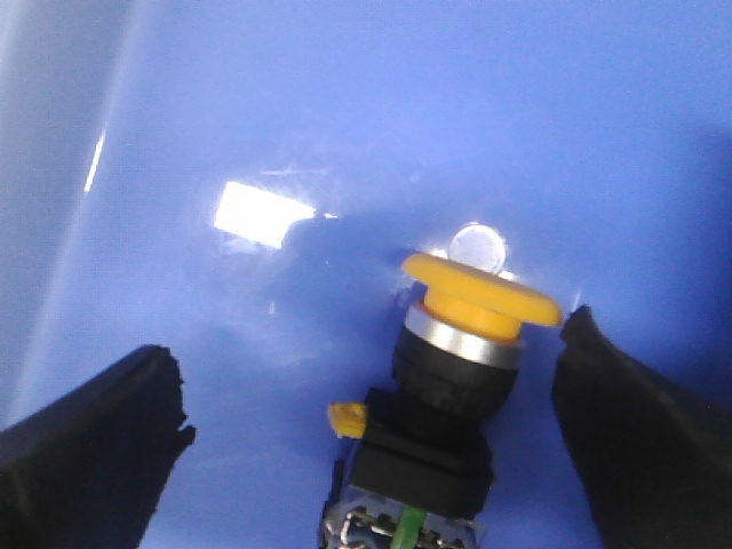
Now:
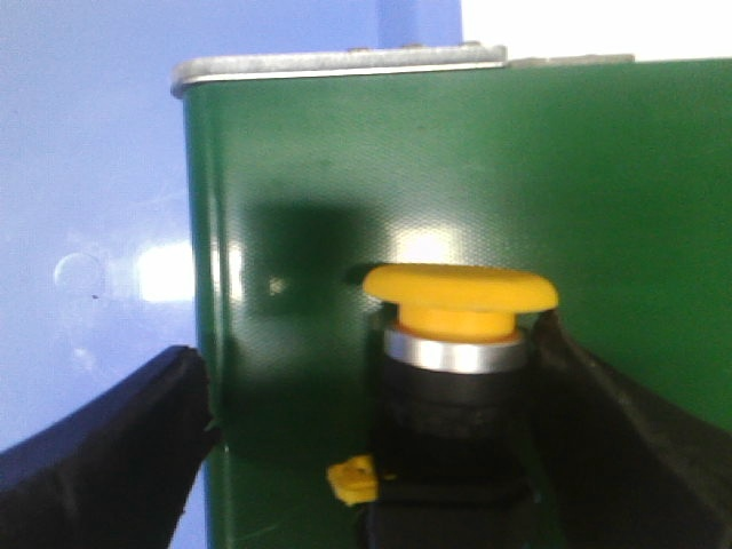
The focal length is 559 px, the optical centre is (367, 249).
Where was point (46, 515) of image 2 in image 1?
on the gripper
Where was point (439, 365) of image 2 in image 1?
moved
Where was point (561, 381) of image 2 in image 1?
on the gripper
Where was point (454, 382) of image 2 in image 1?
moved
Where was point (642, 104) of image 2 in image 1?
out of view
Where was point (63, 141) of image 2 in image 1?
[522, 86]
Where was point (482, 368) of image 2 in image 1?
moved
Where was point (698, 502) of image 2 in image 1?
on the gripper
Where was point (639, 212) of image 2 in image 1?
out of view
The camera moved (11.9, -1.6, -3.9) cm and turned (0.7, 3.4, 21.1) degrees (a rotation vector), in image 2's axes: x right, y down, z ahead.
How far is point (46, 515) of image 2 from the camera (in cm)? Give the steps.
In image 1: it moves with the camera, so can't triangulate
Depth by eye: about 6.6 cm
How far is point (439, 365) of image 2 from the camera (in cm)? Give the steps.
In image 1: it moved, so can't triangulate
Depth by eye: about 10.2 cm
